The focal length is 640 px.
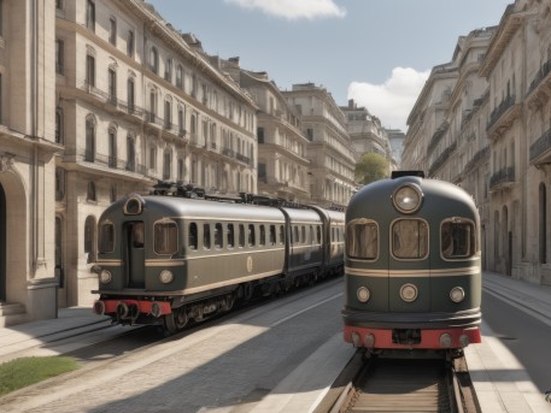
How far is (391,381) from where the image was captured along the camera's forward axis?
35.2 feet

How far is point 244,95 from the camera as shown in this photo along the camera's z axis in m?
53.6

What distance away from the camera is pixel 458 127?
65565 millimetres

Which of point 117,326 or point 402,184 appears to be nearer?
point 402,184

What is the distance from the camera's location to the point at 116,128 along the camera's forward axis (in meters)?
31.7

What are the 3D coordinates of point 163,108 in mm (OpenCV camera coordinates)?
(-6578, -5734, 37602)

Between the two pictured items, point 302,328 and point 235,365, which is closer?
point 235,365

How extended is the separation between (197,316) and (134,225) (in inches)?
125

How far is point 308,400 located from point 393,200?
3.76 meters

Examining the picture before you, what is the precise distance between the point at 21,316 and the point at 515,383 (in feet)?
47.3

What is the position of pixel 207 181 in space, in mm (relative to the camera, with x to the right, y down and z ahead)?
(-4790, -1798, 45399)

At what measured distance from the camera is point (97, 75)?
29801 millimetres

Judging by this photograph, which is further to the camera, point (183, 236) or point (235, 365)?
point (183, 236)

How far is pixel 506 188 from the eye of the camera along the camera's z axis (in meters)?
42.2

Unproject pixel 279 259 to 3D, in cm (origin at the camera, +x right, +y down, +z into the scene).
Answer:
(14, 199, 2388)

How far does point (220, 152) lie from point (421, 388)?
38139mm

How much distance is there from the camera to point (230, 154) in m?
49.6

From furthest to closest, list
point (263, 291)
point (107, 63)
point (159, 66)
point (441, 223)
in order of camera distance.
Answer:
point (159, 66) → point (107, 63) → point (263, 291) → point (441, 223)

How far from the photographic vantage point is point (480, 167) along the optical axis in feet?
174

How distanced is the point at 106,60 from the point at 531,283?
2504 centimetres

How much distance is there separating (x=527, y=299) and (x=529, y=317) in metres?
6.04

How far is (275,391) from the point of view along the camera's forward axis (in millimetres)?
10066

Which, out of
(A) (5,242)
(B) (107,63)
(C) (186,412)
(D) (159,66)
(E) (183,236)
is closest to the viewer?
(C) (186,412)
